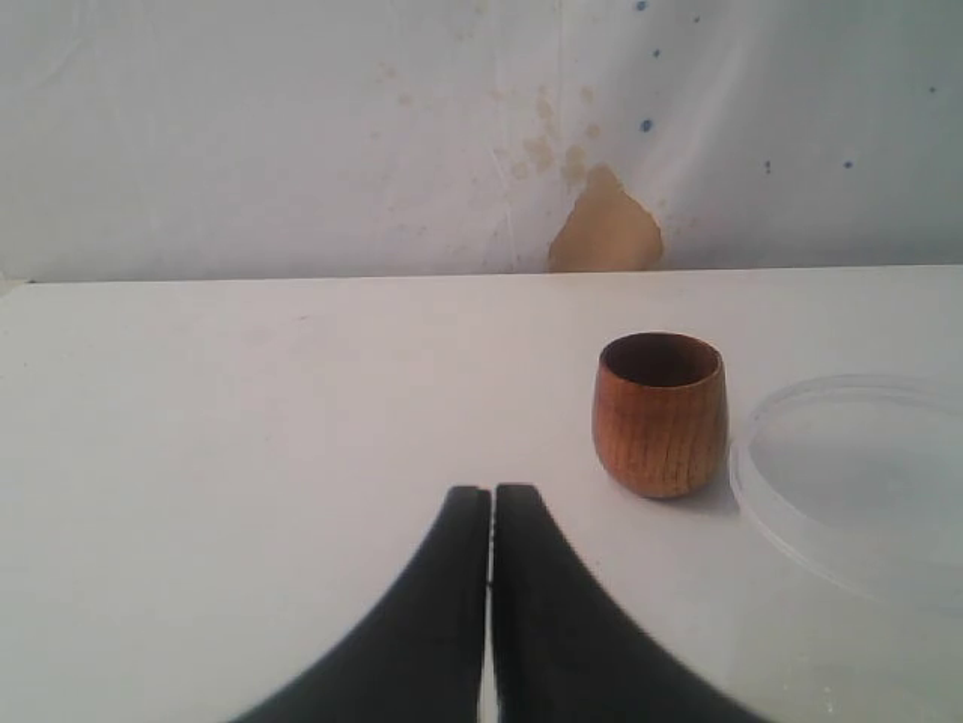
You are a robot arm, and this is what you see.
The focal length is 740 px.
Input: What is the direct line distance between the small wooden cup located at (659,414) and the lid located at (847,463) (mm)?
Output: 131
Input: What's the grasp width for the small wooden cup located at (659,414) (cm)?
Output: 7.0
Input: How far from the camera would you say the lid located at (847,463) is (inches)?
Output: 16.8
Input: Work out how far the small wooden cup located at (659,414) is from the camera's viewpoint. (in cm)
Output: 38.1
